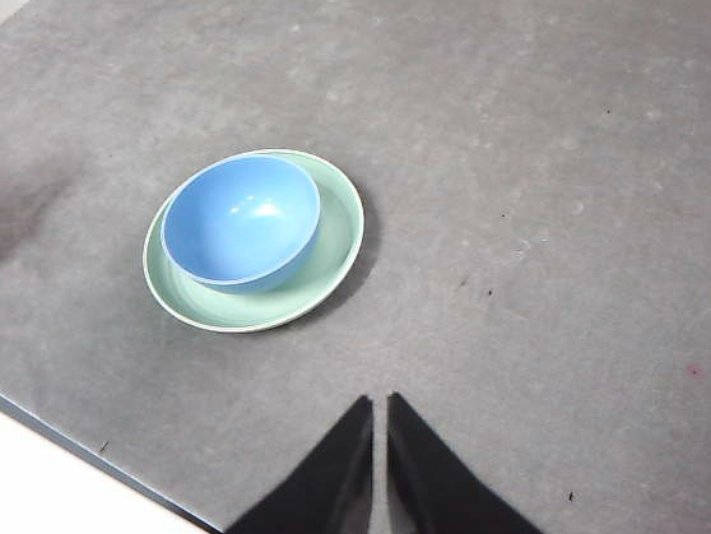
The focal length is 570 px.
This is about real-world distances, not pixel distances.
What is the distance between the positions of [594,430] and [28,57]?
78.4 cm

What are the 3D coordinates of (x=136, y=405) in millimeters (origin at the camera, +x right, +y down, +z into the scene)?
(-175, 112, 469)

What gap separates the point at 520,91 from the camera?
595mm

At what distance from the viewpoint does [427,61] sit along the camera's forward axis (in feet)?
2.10

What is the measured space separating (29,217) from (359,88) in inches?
14.45

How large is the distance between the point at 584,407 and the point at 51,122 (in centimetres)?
63.7

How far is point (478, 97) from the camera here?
60.0cm

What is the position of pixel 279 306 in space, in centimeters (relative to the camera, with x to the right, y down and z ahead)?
(-6.5, 3.4, 49.2)

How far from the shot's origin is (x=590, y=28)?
24.81 inches

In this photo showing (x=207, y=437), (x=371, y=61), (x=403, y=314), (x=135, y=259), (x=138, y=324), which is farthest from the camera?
(x=371, y=61)

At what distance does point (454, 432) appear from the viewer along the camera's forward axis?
418 mm

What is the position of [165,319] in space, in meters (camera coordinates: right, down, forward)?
(-0.167, 0.046, 0.511)

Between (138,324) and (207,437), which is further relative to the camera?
(138,324)

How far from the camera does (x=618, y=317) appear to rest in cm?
44.6

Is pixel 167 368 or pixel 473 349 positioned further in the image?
pixel 167 368

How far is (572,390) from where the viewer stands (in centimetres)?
42.1

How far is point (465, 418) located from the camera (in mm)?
423

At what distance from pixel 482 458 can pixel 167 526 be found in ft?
0.76

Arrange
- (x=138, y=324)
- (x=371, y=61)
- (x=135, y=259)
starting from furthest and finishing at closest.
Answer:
(x=371, y=61) > (x=135, y=259) > (x=138, y=324)

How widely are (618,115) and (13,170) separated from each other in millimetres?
636

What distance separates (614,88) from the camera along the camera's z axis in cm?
57.7

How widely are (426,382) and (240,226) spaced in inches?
8.83

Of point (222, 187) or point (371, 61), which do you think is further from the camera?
point (371, 61)
